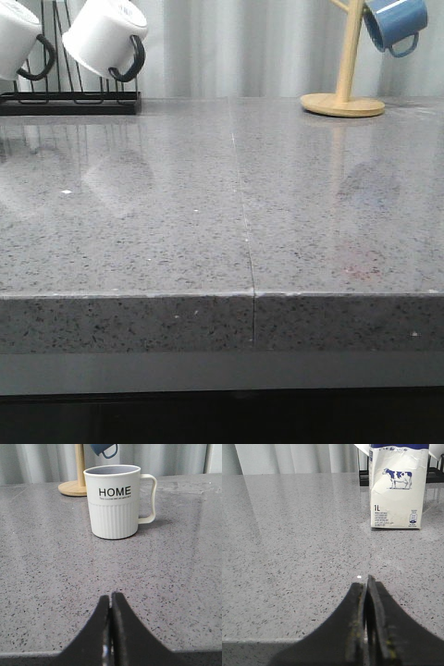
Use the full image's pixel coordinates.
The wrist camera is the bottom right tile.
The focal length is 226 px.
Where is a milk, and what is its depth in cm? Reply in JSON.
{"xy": [397, 490], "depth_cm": 30.4}
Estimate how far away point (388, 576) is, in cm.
23.8
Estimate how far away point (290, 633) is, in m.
0.178
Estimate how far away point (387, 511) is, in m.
0.320
